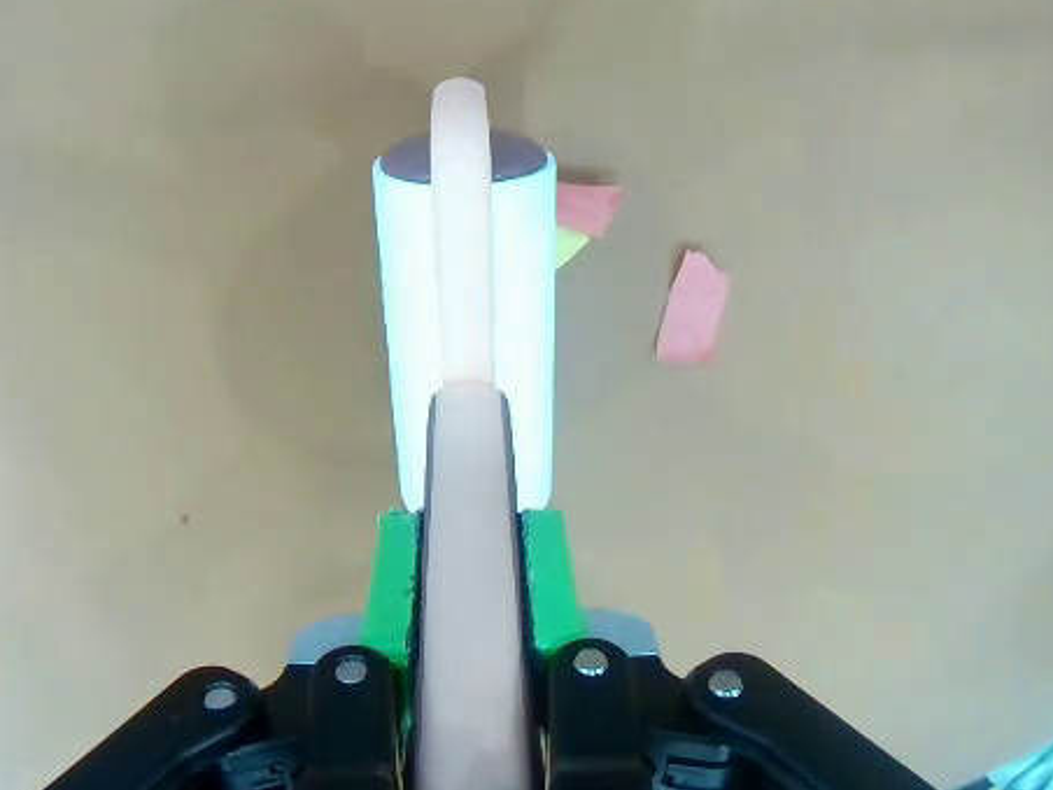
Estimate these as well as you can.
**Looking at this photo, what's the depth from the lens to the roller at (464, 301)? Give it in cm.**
16.4

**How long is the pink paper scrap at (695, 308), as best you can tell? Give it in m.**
0.036

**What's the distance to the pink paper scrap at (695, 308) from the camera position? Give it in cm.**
26.4

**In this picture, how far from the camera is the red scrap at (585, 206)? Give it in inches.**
9.6

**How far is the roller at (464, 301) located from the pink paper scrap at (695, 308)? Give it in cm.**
12.5

